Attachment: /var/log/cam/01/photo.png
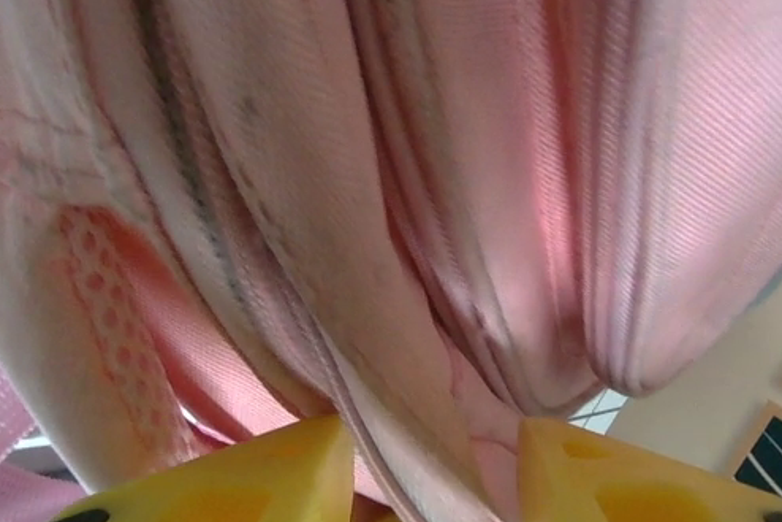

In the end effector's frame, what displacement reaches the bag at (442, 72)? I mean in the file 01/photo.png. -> Travel 1 mm to the right, 54 mm up and 8 mm forward.
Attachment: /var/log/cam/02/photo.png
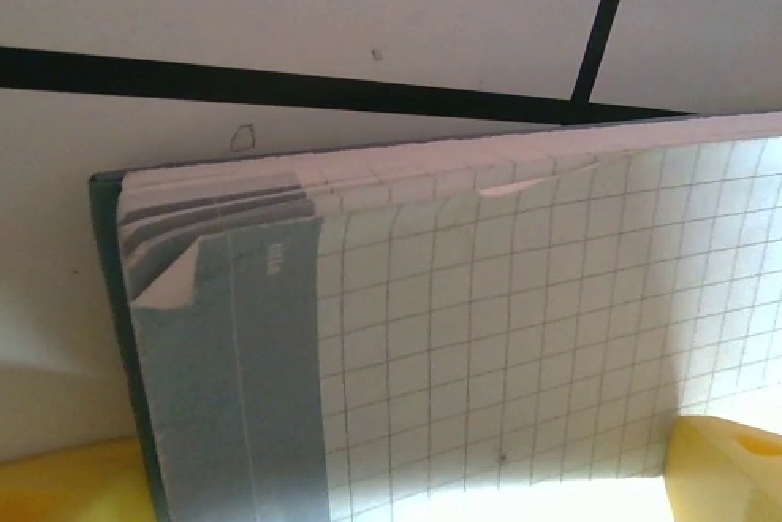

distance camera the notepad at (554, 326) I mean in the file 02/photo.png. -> 75 mm from the camera.
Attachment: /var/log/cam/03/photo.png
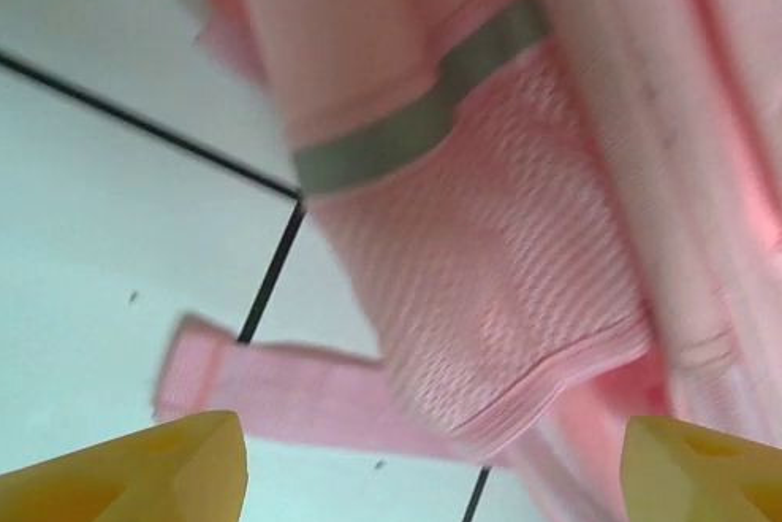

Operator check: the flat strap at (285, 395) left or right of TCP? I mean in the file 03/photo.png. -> Left, I think.
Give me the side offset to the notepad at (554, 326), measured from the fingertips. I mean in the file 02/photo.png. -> Estimate: 14 mm to the right.
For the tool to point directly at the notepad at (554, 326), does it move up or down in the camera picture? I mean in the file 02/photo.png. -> Nudge it up.
